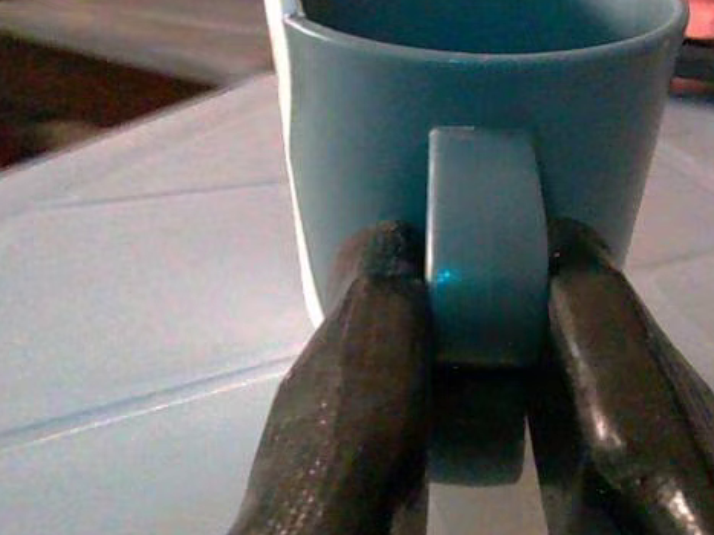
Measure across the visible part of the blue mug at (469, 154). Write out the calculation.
True size: about 6.6 cm
Endpoints: (284, 129), (644, 179)
Size in pixels = sqrt((644 - 284)^2 + (179 - 129)^2) = 363 px
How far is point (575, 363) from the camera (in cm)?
6.3
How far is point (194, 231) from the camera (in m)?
0.220
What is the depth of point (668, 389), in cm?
6.0
